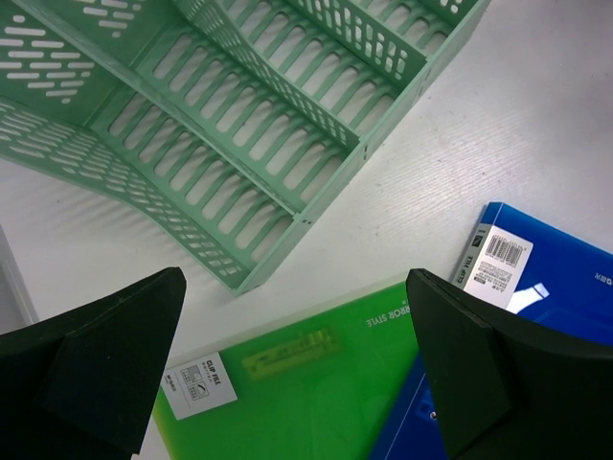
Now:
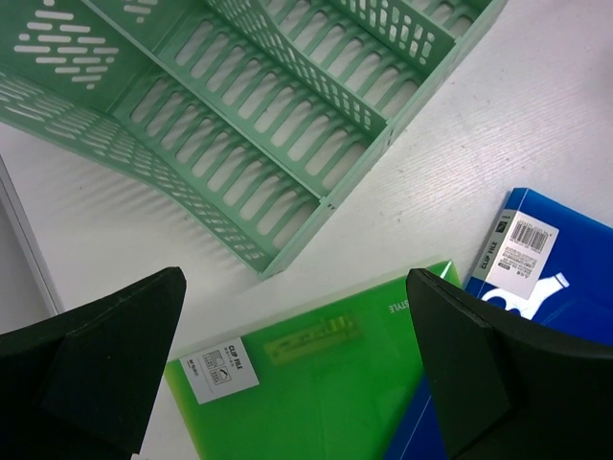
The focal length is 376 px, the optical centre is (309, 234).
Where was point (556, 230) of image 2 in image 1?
[531, 244]
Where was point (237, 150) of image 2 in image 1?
[215, 164]
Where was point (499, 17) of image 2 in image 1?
[474, 33]
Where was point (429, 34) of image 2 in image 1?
[402, 52]
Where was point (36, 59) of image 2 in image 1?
[8, 75]
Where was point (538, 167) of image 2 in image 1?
[514, 181]
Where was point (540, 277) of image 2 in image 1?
[516, 290]
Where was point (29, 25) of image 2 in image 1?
[0, 41]
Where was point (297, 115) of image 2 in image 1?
[275, 129]
